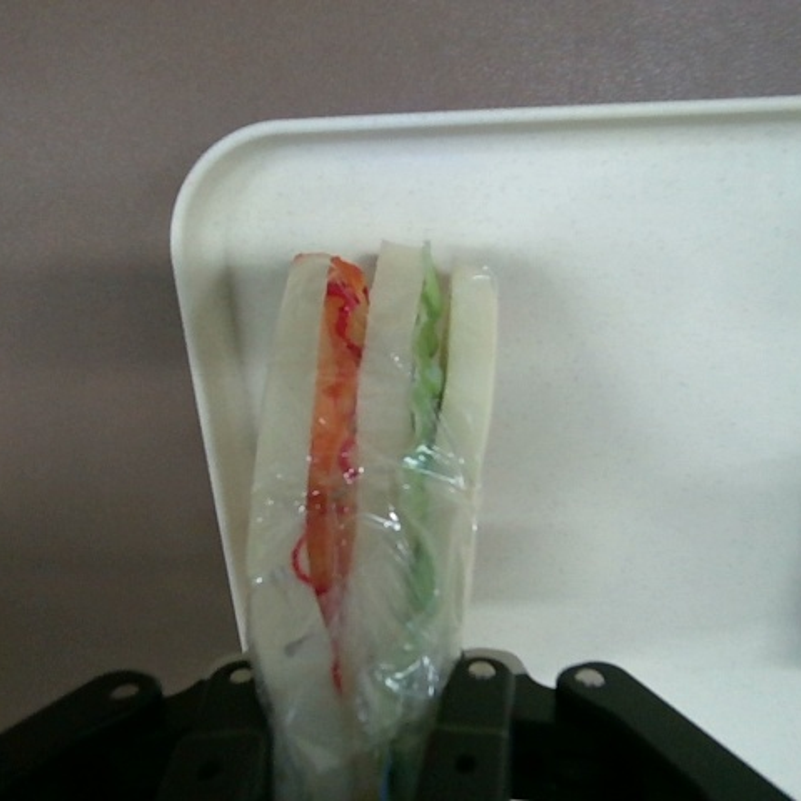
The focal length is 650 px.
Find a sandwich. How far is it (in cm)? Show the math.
Pixel: (366, 501)
Opposite edges: (251, 510), (475, 536)
Apparent span = √((475 - 251)² + (536 - 510)²) = 226 px
Physical span ≈ 4.2 cm
Depth = focal length × physical span / apparent span = 650 × 4.2 / 226 = 12.1 cm
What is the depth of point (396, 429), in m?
0.126
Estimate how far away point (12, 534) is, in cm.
22.3
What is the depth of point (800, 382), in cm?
19.1
